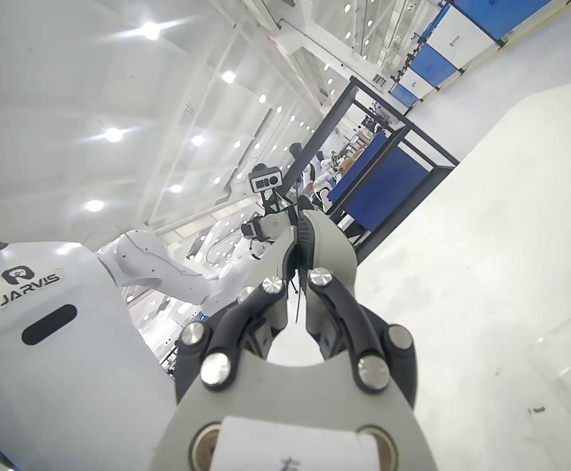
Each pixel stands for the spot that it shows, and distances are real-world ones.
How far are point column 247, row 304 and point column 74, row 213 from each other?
Best guess: 4.70 m.
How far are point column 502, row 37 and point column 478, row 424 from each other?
Best guess: 4.99 m.
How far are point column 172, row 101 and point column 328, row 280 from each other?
Best guess: 4.65 m.
